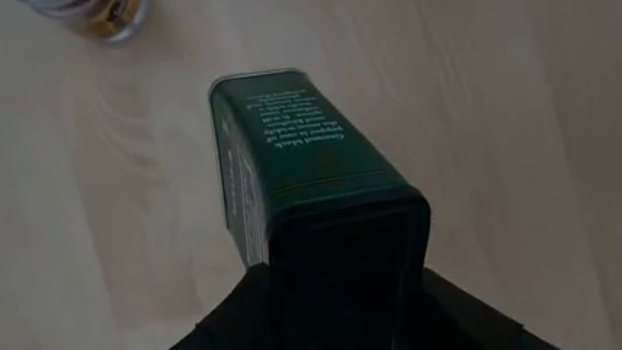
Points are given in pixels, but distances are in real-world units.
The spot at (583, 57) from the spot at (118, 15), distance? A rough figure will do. approx 8 inches
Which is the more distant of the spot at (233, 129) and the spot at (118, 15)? the spot at (118, 15)
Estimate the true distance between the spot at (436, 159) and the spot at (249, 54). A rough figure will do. About 4 inches.
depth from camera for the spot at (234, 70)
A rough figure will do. Roughly 8 inches from the viewpoint.
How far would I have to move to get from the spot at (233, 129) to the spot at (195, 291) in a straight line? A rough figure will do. approx 5 inches
